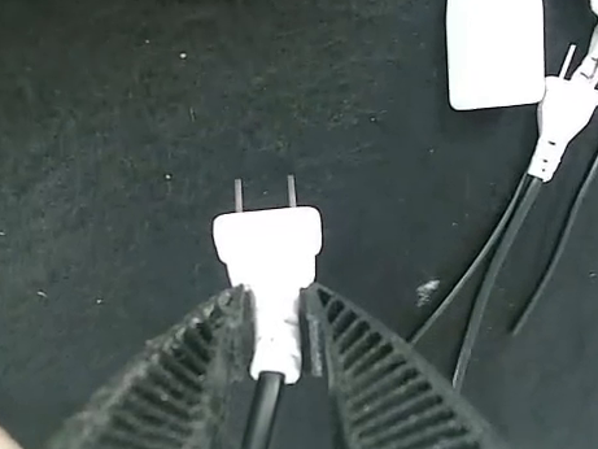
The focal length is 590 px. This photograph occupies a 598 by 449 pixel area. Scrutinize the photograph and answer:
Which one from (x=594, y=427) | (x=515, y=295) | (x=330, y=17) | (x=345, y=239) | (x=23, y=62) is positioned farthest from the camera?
(x=594, y=427)

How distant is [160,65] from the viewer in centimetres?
18.6

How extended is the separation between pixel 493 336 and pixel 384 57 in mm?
130

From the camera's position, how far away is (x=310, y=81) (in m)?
0.203

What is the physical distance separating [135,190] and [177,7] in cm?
5.8

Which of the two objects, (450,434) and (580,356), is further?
(580,356)

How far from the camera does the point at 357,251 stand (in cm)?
22.3

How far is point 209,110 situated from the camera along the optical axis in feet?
0.636

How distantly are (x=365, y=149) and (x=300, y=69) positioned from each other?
0.123 feet

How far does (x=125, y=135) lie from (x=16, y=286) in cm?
5.7

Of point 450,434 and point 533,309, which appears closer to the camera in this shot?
point 450,434

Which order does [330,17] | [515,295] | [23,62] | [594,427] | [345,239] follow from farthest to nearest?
[594,427]
[515,295]
[345,239]
[330,17]
[23,62]

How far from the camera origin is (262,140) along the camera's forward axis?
7.95 inches

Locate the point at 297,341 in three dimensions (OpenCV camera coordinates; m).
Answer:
(0.000, 0.026, 0.130)

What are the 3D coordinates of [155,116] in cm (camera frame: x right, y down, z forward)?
(-4.5, -3.4, 18.9)

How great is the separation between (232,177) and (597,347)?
0.197 meters

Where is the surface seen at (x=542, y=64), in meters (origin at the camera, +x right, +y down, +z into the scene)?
(0.098, -0.064, 0.233)

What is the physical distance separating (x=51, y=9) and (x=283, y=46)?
0.230 feet

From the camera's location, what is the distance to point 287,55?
198 mm

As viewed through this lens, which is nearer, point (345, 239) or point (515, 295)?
point (345, 239)

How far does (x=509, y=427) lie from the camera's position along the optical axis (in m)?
0.271

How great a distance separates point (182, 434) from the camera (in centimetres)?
9.1

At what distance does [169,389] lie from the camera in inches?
3.87
